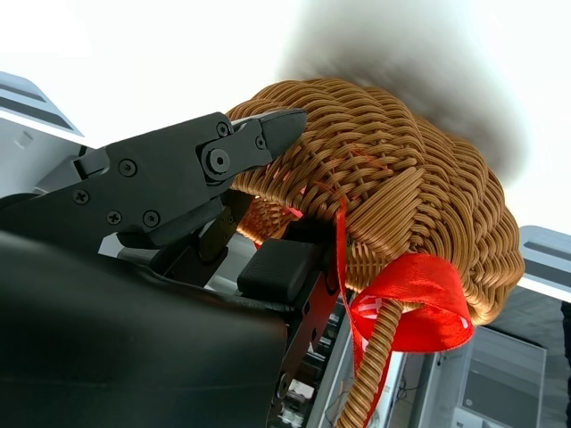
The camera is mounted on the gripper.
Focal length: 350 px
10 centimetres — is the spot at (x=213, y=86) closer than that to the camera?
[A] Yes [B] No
B
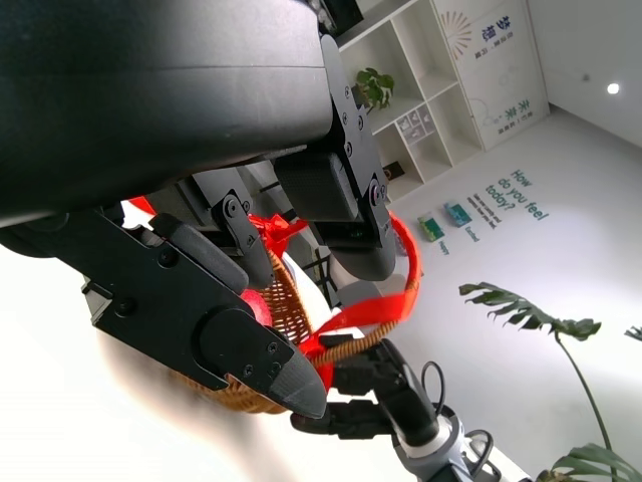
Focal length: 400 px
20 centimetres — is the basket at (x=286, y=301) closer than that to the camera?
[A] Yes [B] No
B
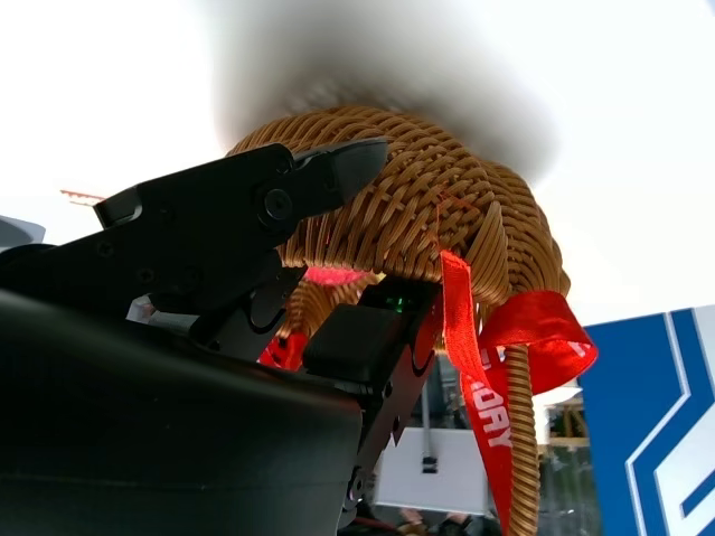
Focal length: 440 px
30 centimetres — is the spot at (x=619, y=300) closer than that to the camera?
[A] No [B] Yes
A
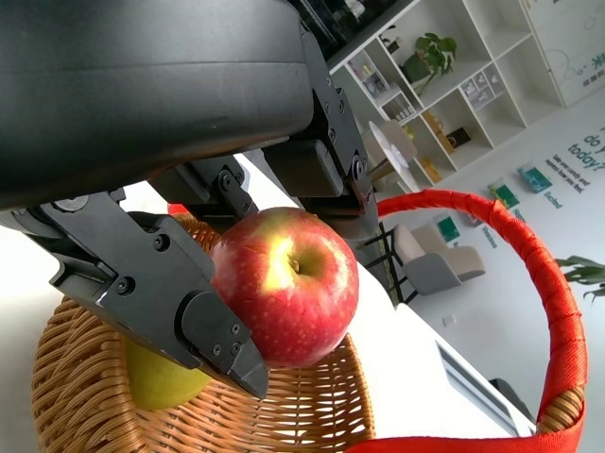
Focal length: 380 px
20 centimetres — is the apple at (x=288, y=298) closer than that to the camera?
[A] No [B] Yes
B
